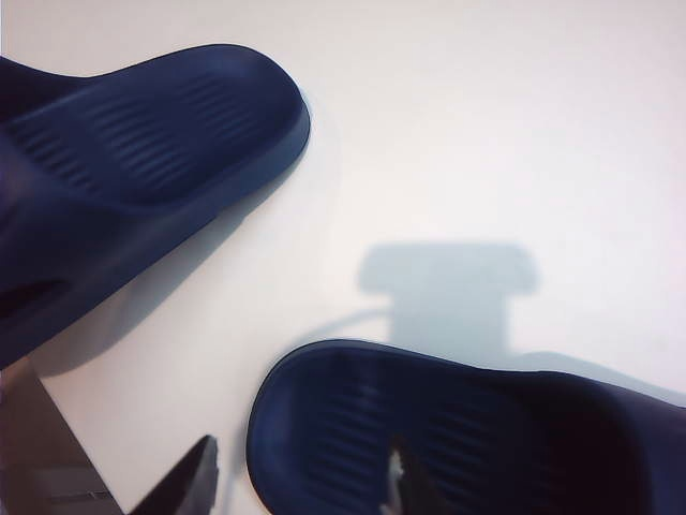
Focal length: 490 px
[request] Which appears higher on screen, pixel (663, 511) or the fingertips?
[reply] the fingertips
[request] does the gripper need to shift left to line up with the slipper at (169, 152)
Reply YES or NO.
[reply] YES
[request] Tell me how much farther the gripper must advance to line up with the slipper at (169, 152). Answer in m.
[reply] around 0.165 m
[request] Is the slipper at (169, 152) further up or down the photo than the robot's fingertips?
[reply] up
